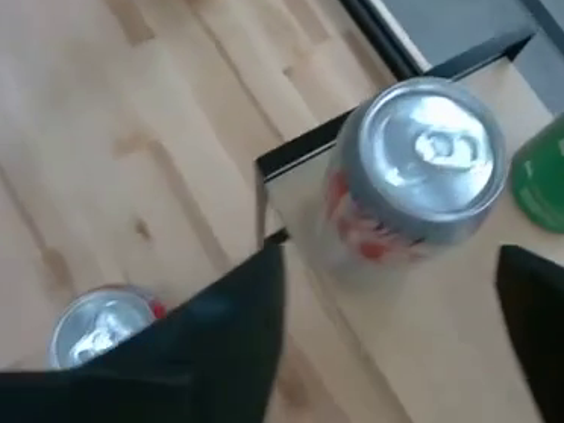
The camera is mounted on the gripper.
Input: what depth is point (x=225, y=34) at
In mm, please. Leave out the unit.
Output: 488
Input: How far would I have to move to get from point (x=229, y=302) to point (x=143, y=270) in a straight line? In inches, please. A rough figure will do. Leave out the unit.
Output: 14
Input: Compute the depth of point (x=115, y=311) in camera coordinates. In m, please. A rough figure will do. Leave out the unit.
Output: 0.29
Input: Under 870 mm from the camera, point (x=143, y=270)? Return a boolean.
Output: True
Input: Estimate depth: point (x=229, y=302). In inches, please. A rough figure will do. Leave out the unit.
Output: 3
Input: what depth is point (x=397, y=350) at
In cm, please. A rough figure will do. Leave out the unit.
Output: 26
